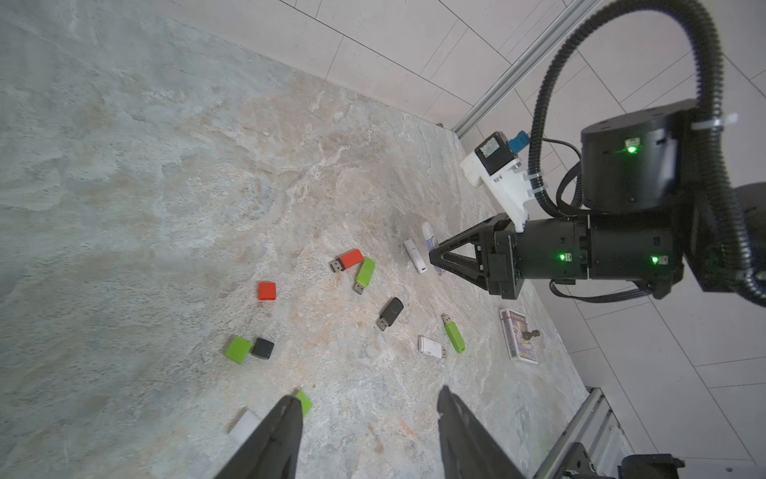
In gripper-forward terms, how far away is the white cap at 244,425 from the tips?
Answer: 7.4 centimeters
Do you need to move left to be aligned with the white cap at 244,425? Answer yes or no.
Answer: yes
